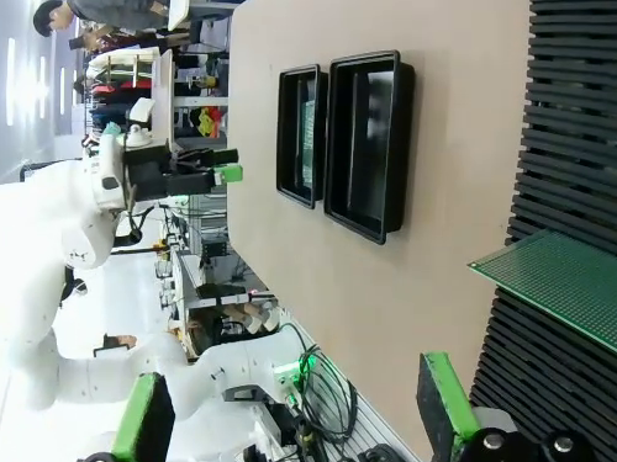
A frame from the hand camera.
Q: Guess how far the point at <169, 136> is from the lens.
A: ~236.1 cm
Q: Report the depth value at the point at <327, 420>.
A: ~101.8 cm
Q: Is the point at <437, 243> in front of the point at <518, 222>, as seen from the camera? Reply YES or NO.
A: NO
